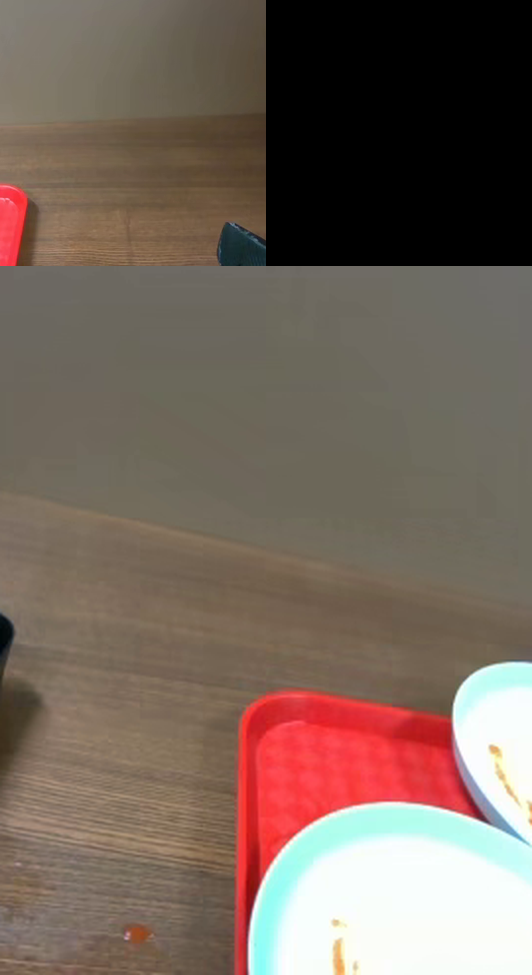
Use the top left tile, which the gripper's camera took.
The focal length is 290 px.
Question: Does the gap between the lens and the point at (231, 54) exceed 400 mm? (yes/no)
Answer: yes

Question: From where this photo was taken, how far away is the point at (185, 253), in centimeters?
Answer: The depth is 32.7 cm.

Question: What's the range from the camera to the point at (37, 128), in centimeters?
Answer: Roughly 58.4 cm.

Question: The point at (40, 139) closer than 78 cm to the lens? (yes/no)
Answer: yes

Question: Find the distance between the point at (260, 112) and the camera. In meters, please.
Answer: That's 0.702 m.

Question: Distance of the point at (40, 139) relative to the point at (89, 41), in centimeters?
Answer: Best guess: 21.1 cm.

